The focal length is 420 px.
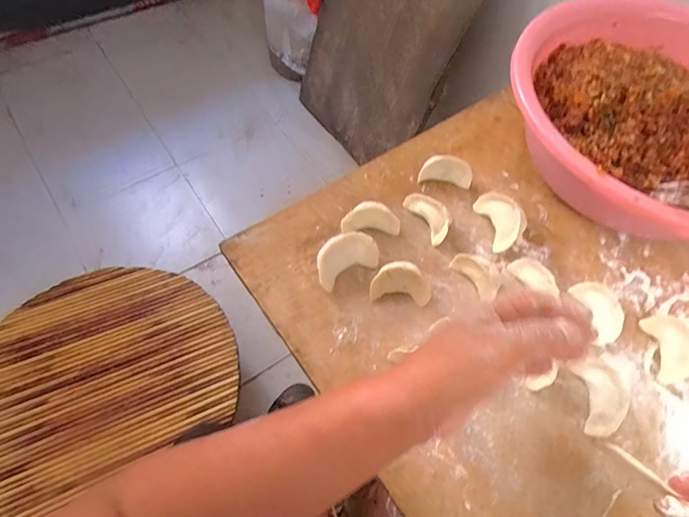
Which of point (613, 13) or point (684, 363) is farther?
point (613, 13)

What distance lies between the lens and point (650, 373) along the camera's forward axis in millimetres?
383

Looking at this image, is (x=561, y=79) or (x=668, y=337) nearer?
(x=668, y=337)

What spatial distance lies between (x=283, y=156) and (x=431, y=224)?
72.8 centimetres

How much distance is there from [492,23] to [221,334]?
0.715 m

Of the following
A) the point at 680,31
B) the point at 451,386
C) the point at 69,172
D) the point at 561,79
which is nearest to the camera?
the point at 451,386

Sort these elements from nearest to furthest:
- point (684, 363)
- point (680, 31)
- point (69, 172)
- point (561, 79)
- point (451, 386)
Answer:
1. point (451, 386)
2. point (684, 363)
3. point (561, 79)
4. point (680, 31)
5. point (69, 172)

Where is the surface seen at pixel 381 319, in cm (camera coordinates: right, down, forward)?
(3.5, 5.8, 39.6)

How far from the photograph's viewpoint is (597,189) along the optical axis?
1.192 ft

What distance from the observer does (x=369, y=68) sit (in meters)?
0.915

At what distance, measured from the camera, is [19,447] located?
596 millimetres

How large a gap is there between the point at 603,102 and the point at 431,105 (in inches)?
18.35

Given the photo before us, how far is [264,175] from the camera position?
1040 millimetres

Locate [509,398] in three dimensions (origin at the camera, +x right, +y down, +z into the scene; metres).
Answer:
(0.145, 0.123, 0.368)

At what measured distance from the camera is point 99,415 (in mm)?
634

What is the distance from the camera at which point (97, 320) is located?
68.0cm

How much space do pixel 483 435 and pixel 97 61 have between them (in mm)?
840

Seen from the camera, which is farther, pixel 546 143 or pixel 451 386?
pixel 546 143

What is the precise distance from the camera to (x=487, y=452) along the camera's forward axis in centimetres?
34.5

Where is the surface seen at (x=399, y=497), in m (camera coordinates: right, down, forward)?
(0.044, 0.188, 0.330)

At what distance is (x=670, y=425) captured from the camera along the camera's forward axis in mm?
366

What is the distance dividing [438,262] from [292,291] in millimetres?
151

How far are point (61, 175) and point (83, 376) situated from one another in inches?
15.94
